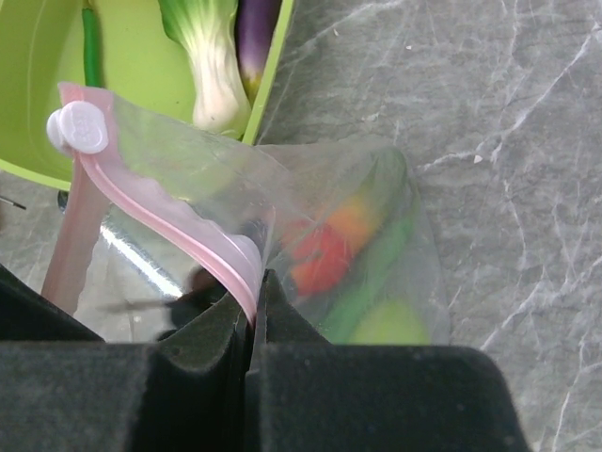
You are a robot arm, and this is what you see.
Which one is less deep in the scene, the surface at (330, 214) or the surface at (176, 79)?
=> The surface at (330, 214)
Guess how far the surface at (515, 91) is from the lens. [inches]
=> 16.2 inches
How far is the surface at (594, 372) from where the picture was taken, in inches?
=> 14.4 inches
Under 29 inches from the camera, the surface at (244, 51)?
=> Yep
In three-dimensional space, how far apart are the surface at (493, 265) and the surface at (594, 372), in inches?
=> 4.7 inches
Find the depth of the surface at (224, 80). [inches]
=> 14.6 inches
